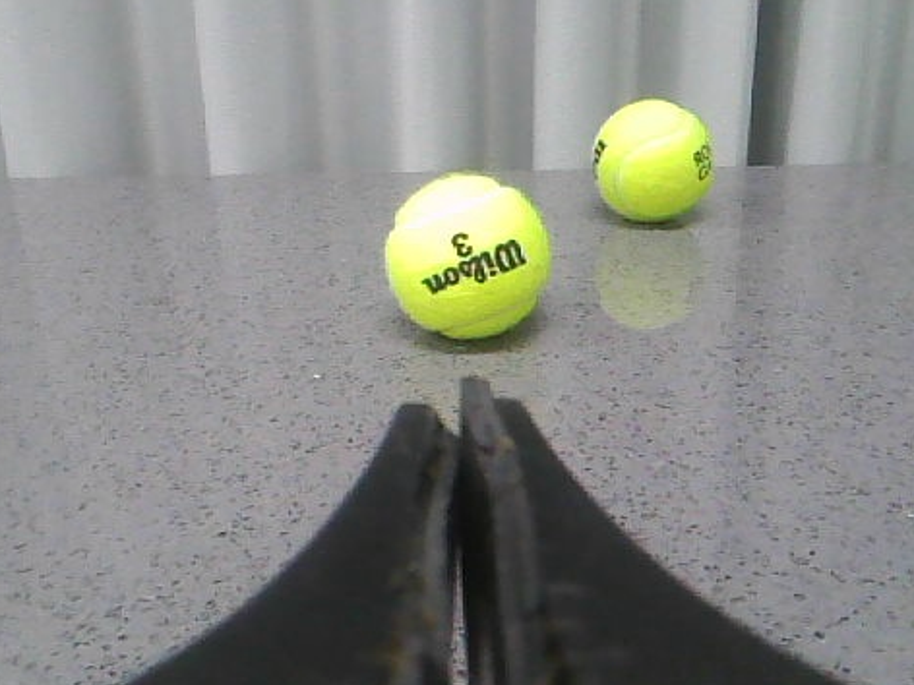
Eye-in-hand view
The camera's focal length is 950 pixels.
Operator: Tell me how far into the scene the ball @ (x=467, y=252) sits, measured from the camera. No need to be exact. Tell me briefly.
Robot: Close to 36 centimetres.
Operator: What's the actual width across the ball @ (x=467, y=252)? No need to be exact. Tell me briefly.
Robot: Best guess: 6 centimetres.
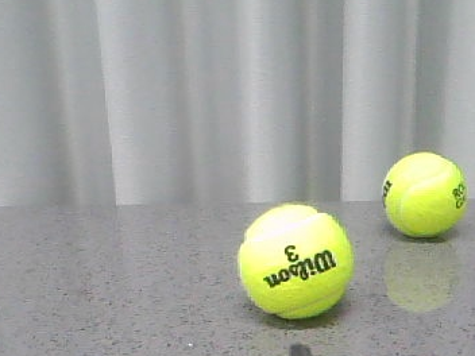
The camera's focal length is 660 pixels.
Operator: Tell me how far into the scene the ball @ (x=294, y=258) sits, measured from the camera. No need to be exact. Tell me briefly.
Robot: Close to 36 centimetres.
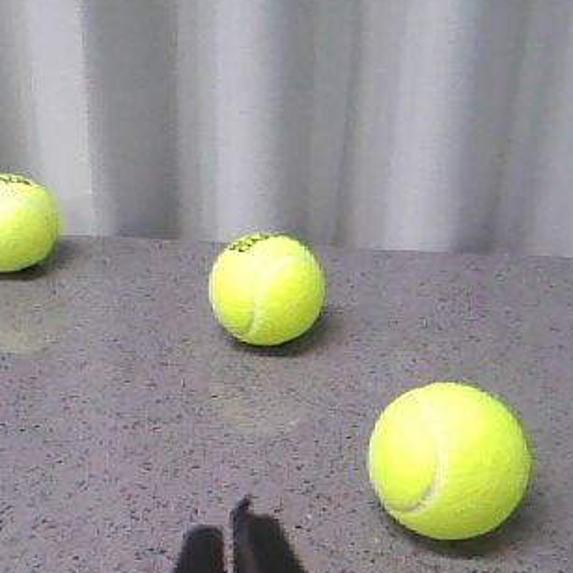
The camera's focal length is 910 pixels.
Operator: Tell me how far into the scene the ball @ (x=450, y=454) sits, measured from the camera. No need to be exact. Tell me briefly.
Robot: Close to 37 centimetres.
